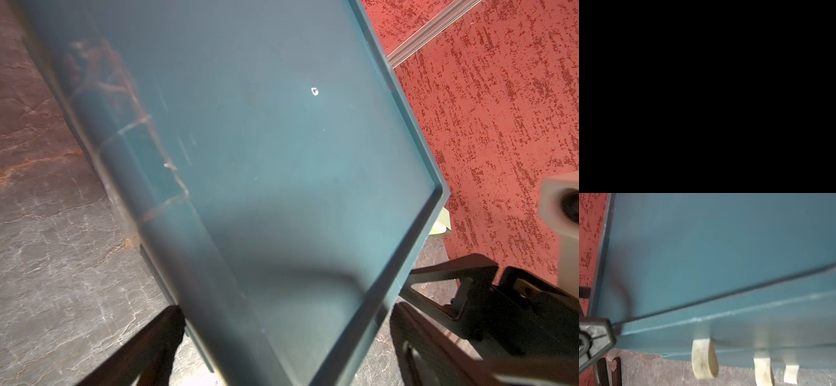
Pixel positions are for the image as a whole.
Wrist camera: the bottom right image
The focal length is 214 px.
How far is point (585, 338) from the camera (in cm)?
12.1
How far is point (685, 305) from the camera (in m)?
0.09
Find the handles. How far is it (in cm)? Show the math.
Pixel: (704, 359)
Edges: (691, 359), (716, 357)
Size in the image = √((716 - 691)² + (359 - 357)²) = 25 px
True size ≈ 1.3 cm
Distance from the camera = focal length · true size / size in the image = 214 · 1.3 / 25 = 11.1 cm
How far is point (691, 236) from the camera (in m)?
0.10
